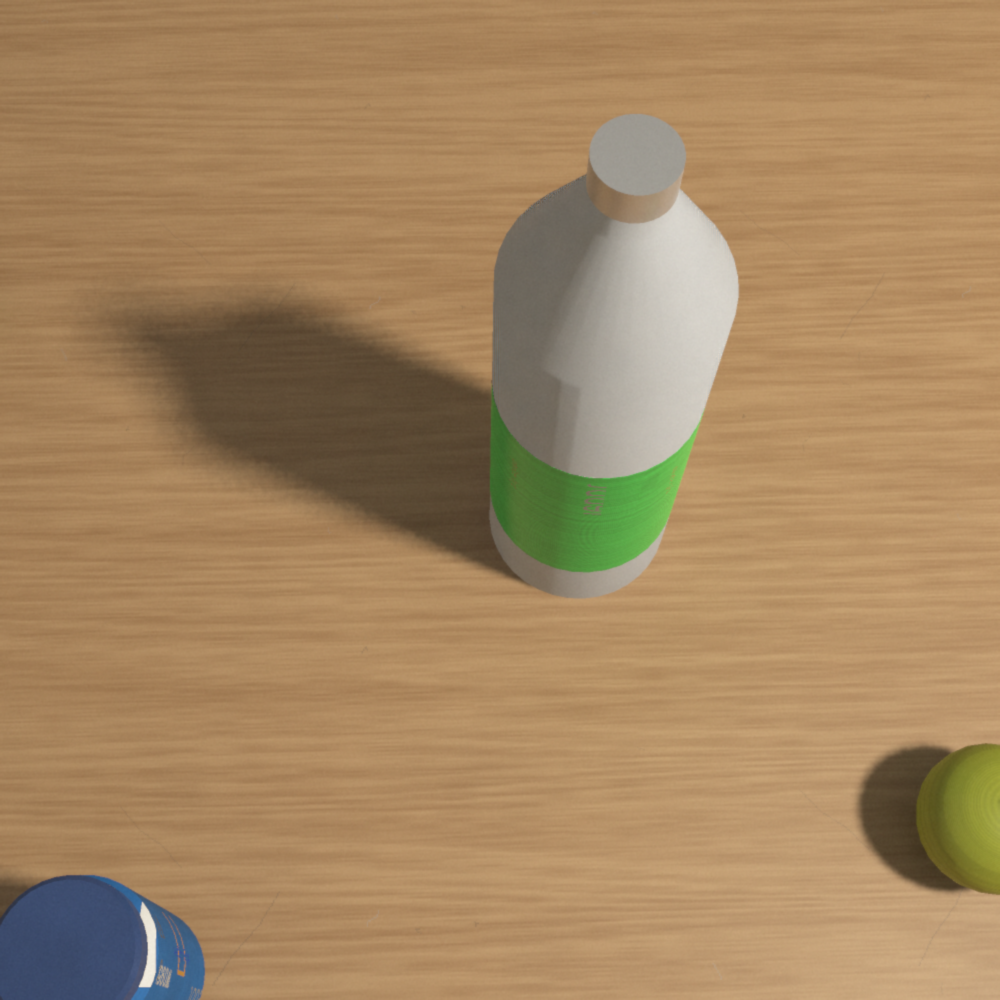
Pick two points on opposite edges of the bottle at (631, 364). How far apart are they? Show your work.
True size ≈ 8.6 cm
Endpoints: (493, 319), (709, 390)
Apparent size = √((709 - 493)² + (390 - 319)²) = 227 px
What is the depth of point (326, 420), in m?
0.768
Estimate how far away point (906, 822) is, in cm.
69.6
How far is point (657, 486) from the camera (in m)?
0.619
